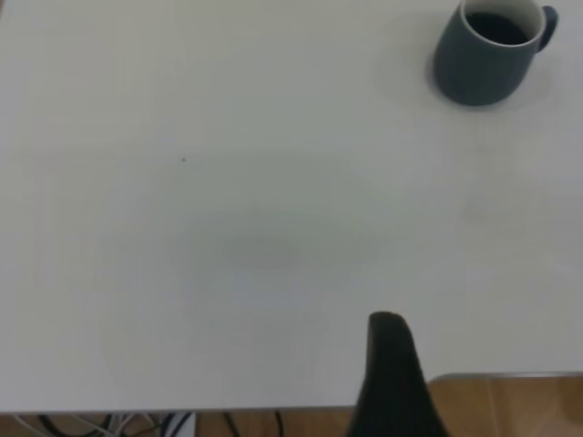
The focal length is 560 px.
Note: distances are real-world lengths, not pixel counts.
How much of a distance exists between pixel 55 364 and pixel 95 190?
166mm

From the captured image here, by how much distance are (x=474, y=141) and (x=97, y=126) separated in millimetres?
387

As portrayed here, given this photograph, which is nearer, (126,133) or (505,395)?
(126,133)

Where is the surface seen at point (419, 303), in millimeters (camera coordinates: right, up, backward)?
(109, -71, -503)

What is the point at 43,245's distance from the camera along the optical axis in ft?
1.69

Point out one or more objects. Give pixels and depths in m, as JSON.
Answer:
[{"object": "grey cup", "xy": [478, 68], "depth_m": 0.538}]

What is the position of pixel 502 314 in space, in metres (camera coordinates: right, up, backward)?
(0.182, -0.080, -0.500)

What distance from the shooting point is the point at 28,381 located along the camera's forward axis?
0.46 m

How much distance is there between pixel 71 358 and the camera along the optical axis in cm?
47.3

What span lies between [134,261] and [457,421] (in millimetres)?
1236

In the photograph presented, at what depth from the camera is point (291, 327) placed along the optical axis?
49.0cm

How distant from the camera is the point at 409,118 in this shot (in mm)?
590

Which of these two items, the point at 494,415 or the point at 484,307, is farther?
the point at 494,415

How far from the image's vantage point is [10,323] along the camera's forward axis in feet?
1.59

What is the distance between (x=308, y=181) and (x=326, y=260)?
0.283ft

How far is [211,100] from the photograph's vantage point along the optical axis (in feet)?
1.94

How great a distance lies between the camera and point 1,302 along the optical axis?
49.2cm

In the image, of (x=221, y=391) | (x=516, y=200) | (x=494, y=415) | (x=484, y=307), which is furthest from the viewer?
(x=494, y=415)
